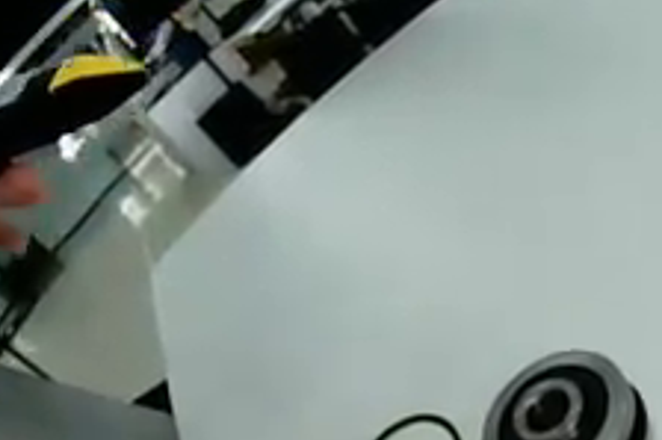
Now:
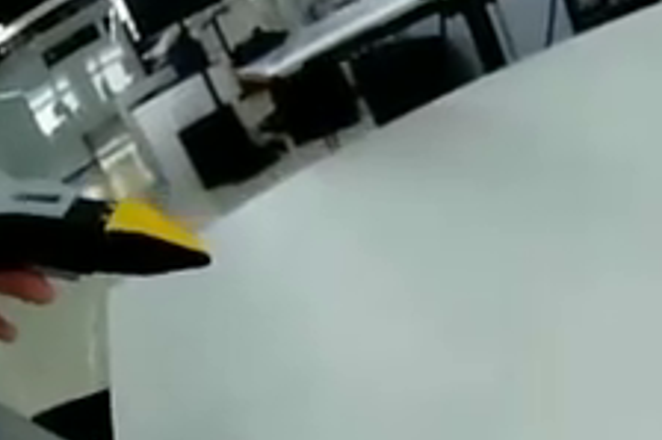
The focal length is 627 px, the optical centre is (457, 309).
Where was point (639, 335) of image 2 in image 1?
[626, 164]
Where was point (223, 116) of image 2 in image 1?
[236, 94]
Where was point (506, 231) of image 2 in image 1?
[496, 109]
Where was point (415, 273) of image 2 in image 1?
[417, 167]
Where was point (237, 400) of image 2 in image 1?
[275, 322]
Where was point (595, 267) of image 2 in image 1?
[580, 117]
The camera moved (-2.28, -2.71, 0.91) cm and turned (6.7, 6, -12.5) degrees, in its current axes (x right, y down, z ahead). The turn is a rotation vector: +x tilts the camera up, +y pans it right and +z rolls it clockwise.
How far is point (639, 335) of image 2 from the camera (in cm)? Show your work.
In image 1: (626, 164)
Lens distortion: too large to triangulate
Estimated depth ~ 24.5 cm
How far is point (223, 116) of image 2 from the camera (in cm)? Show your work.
In image 1: (236, 94)
Lens distortion: too large to triangulate
Estimated depth ~ 352.2 cm
